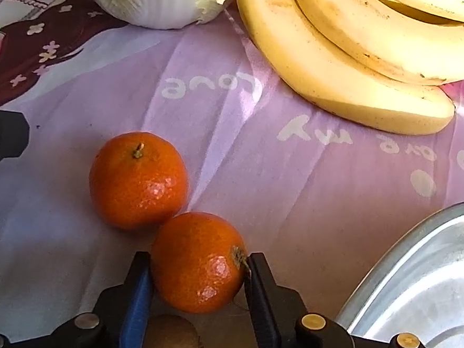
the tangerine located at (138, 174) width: 4 centimeters
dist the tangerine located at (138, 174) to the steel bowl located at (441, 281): 16 centimeters
